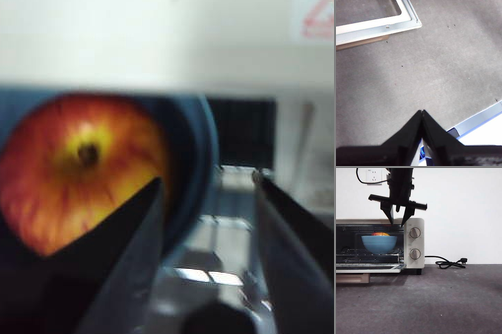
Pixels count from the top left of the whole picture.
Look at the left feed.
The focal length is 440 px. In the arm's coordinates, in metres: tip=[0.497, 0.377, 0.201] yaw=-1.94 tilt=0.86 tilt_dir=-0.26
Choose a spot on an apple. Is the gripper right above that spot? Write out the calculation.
Apple: at (78, 168)
Going straight down, the gripper lands at: (238, 259)
Gap right in the picture ~ -0.056 m
Gap up in the picture ~ 0.017 m
Picture right, in the arm's axes = (cos(yaw), sin(yaw)) = (cos(-1.94), sin(-1.94)) = (-0.361, -0.933)
Picture up, in the arm's axes = (-sin(yaw), cos(yaw)) = (0.933, -0.361)
Move = gap right * picture right + gap up * picture up = -0.056 * (-0.361, -0.933) + 0.017 * (0.933, -0.361) = (0.036, 0.046) m
Goal = tip + move = (0.497, 0.377) + (0.036, 0.046) = (0.533, 0.423) m
Distance to move = sqrt(0.036**2 + 0.046**2) = 0.058 m
Lined up (within 0.02 m)? 0.058 >= 0.02, so no
